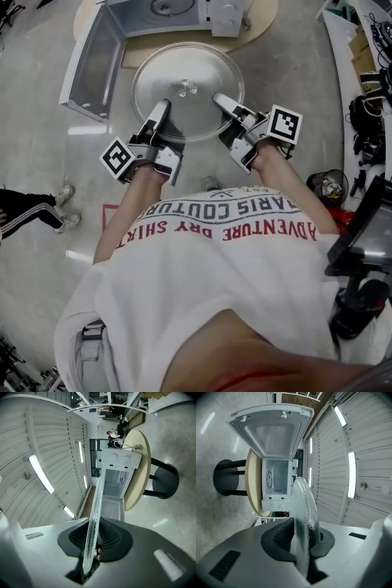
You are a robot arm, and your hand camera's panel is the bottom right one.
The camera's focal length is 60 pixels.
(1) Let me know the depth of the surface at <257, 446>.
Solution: Approx. 23.3 cm
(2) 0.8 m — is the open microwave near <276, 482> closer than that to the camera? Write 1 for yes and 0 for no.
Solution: 1
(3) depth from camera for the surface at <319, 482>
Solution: Approx. 331.5 cm
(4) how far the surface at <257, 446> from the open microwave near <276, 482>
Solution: Approx. 31.1 cm
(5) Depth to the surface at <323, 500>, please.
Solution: Approx. 286.8 cm
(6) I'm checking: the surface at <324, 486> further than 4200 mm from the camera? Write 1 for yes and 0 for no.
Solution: 0
